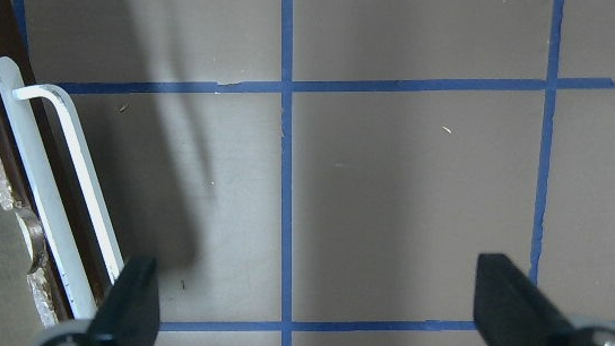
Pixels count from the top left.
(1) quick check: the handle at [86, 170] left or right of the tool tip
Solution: Left.
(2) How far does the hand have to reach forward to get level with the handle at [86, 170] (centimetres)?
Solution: Around 17.5 cm.
